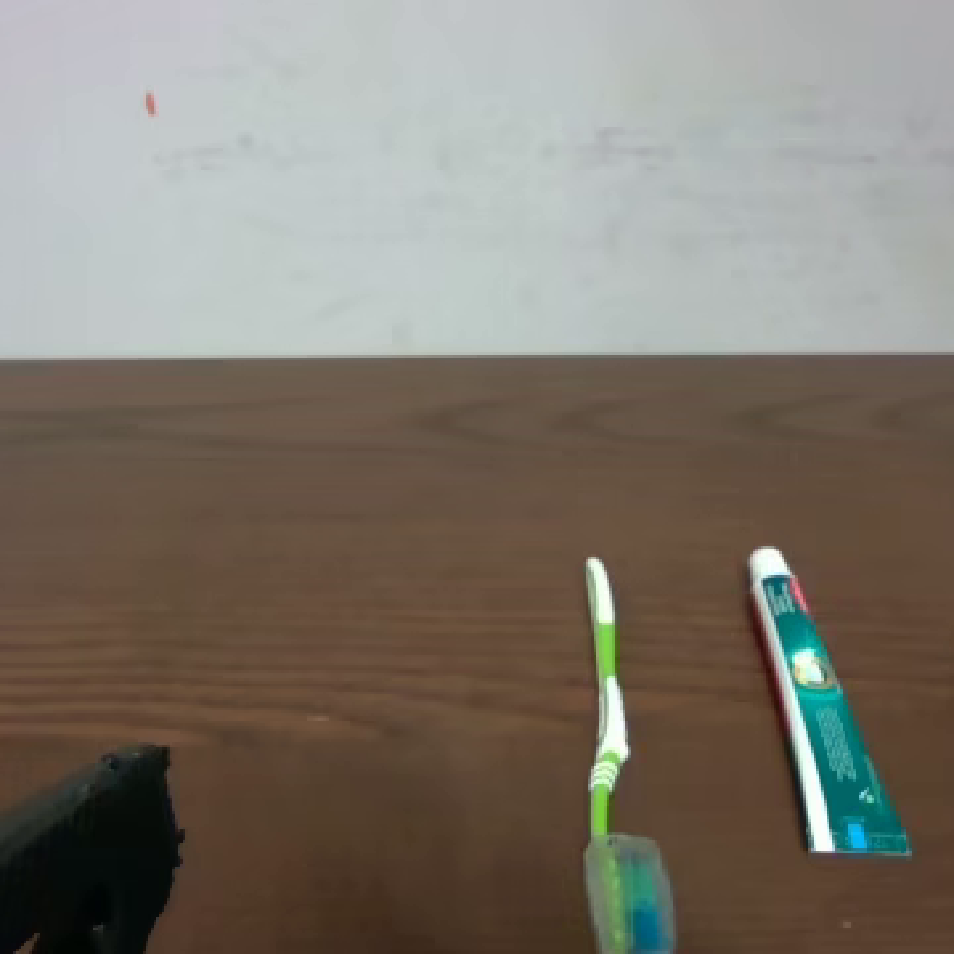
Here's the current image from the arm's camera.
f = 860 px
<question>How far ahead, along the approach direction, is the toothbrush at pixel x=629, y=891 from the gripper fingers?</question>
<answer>102 millimeters</answer>
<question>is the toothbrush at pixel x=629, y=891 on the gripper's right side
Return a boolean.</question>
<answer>true</answer>
